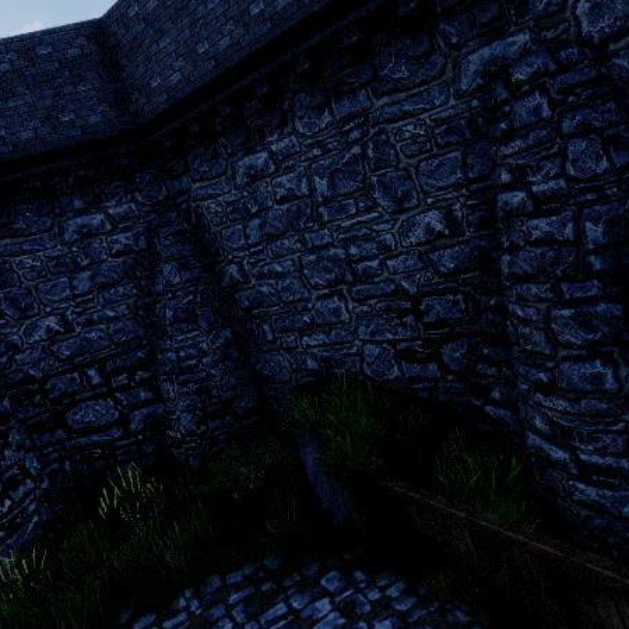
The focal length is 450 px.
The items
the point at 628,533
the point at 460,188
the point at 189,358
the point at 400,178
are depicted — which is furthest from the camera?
the point at 189,358

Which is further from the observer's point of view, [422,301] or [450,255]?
[422,301]

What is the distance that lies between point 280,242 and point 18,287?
21.5 feet

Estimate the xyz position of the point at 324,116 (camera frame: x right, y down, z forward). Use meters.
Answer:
(0.20, -3.65, 7.99)

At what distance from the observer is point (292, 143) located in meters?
8.53

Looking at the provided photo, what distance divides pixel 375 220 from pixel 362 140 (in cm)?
142

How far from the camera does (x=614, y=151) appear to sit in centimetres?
549

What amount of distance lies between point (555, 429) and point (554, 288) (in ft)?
6.21

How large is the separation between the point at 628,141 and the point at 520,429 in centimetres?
435

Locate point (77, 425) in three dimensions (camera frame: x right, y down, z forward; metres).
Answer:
(-5.93, 2.74, 11.38)

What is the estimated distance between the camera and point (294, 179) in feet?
28.8

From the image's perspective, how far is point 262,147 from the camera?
353 inches

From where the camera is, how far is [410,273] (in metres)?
8.07

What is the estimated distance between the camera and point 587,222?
5.49m

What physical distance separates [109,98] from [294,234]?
18.0ft

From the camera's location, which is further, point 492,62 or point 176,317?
point 176,317

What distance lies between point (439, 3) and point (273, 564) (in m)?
8.76

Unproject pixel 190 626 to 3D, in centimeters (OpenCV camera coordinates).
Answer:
(-164, 412, 623)

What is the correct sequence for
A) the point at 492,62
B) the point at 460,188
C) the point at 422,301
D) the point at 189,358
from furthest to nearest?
the point at 189,358, the point at 422,301, the point at 460,188, the point at 492,62

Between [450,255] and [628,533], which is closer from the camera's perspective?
[628,533]

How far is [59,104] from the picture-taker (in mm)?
9799

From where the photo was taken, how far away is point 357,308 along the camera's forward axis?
351 inches

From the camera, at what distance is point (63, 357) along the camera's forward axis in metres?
11.1
